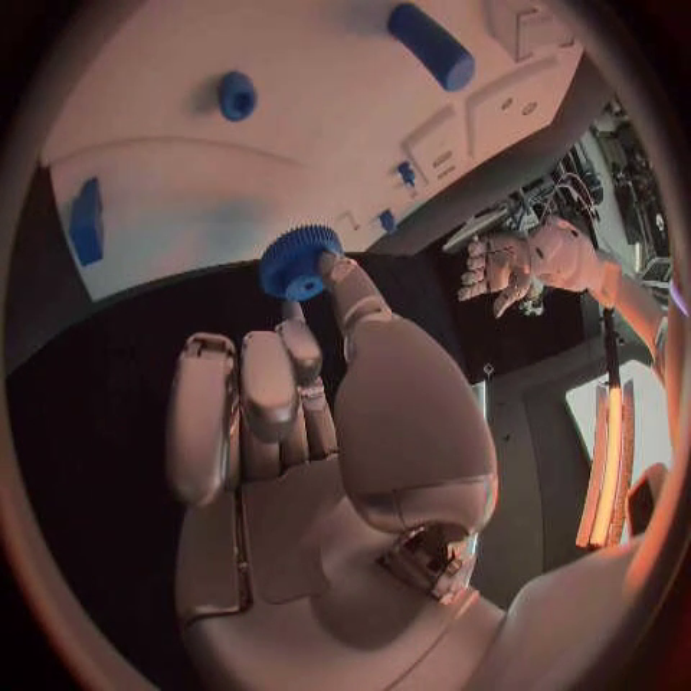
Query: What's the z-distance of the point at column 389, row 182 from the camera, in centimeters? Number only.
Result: 18.0
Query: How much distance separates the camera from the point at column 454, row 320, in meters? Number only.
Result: 2.334
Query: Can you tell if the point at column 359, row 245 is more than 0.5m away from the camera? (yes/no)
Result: no
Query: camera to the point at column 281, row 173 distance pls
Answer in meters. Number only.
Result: 0.107
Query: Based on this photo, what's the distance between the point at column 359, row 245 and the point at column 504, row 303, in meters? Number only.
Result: 0.255
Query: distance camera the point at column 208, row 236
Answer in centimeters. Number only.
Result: 11.6
